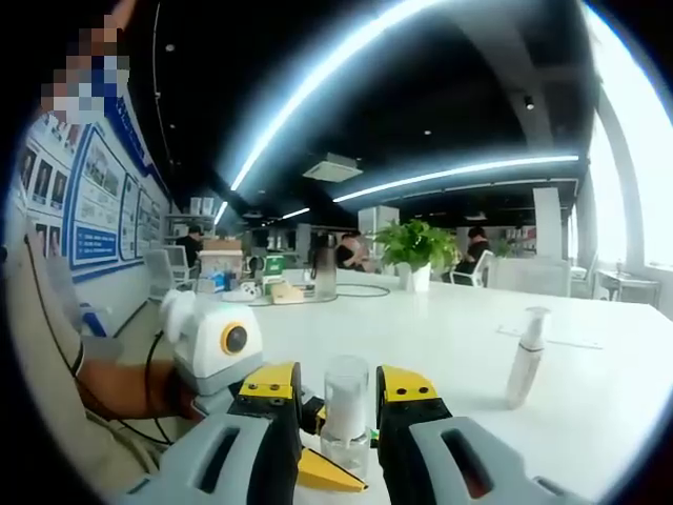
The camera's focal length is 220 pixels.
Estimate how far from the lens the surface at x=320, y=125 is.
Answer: roughly 2.75m
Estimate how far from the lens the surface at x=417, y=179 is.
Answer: roughly 4.11m
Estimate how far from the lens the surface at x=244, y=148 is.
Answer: roughly 3.24m
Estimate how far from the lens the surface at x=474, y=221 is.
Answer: roughly 4.86m
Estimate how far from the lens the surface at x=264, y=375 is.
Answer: roughly 0.08m
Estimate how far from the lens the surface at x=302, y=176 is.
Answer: roughly 4.35m
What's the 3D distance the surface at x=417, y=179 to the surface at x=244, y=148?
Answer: roughly 3.33m
